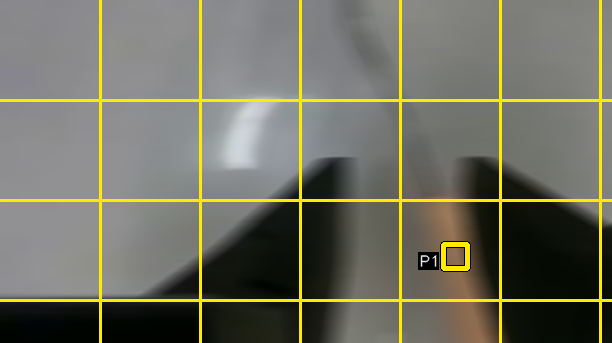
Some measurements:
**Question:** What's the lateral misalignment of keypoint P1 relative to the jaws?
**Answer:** 1.5 cm to the right.

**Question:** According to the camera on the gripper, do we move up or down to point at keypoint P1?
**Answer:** Down.

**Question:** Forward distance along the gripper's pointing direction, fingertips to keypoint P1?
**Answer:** About 3.4 cm.

